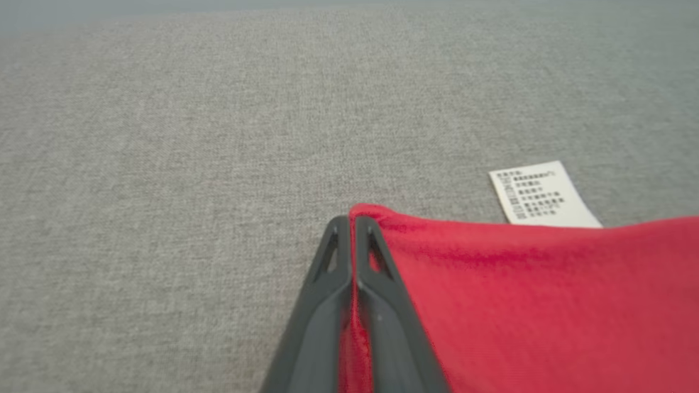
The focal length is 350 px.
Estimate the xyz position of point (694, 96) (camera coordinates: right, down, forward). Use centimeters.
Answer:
(17.5, -5.1, 16.3)

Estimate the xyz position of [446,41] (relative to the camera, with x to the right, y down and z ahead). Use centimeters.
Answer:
(5.6, -8.9, 19.7)

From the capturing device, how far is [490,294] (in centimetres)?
10.1

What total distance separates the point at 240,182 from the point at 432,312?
0.081 meters

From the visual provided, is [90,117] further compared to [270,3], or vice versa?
[270,3]

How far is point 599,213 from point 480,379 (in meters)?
0.076

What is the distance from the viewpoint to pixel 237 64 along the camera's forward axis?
18.3cm

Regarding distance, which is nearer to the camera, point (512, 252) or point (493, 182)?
point (512, 252)

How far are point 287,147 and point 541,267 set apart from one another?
10.2cm

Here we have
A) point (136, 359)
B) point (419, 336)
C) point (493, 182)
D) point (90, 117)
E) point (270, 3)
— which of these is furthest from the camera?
point (270, 3)

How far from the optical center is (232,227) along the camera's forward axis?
118 millimetres

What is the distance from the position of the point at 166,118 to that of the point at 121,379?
4.22 inches

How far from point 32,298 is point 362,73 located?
156 mm

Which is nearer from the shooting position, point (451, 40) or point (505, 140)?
point (505, 140)

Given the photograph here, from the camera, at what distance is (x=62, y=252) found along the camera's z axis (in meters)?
0.114

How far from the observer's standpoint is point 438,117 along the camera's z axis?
5.96 inches

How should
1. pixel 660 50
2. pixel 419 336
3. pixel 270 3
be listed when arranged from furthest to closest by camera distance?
pixel 270 3 > pixel 660 50 > pixel 419 336

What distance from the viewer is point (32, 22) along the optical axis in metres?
0.466

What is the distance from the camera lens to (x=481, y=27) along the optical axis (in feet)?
0.685

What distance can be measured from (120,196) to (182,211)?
0.086ft

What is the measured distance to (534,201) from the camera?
0.399 feet

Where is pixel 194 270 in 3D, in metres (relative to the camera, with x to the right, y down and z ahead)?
(-0.048, 0.023, 0.109)

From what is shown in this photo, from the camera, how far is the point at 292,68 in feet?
0.588
